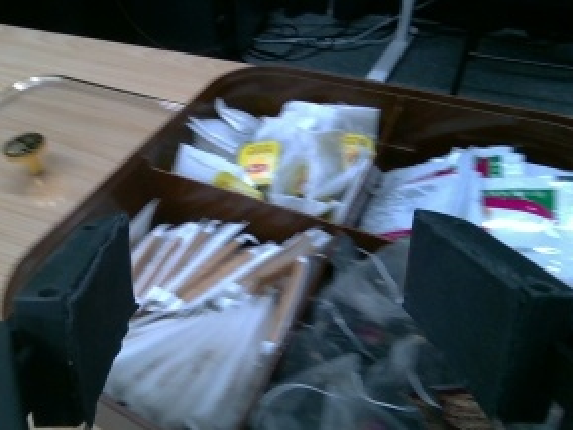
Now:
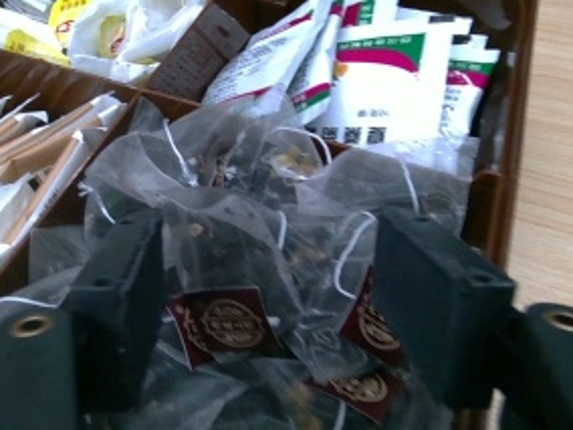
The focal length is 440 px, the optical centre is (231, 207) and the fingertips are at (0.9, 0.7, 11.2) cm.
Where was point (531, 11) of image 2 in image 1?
out of view
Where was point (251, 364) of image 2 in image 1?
out of view
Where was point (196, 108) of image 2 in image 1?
[388, 243]
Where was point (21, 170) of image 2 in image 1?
[262, 284]
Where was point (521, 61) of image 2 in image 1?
out of view
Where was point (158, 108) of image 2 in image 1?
[353, 240]
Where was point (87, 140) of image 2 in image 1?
[311, 264]
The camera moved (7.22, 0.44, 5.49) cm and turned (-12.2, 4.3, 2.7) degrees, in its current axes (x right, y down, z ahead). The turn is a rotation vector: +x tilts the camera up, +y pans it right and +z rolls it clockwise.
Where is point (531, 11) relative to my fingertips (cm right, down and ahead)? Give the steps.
Same point in image 1: out of view, so can't triangulate
Depth by eye: about 17.3 cm
Right of the camera = (x - centre x) * depth / focal length = (531 - 231) * 17.3 / 440 = 11.8 cm
Down from the camera = (y - centre y) * depth / focal length = (11 - 207) * 17.3 / 440 = -7.7 cm
Offset = (right, down, depth) - fingertips = (11.8, -7.7, 17.3) - (0.9, 0.7, 11.2) = (10.9, -8.4, 6.1) cm
Would the fingertips close on that exact spot? no
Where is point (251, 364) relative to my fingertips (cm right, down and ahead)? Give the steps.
Same point in image 1: out of view, so can't triangulate
Depth by eye: about 12.0 cm
Right of the camera = (x - centre x) * depth / focal length = (251 - 231) * 12.0 / 440 = 0.5 cm
Down from the camera = (y - centre y) * depth / focal length = (364 - 207) * 12.0 / 440 = 4.3 cm
Offset = (right, down, depth) - fingertips = (0.5, 4.3, 12.0) - (0.9, 0.7, 11.2) = (-0.4, 3.6, 0.8) cm
Would the fingertips close on that exact spot? no
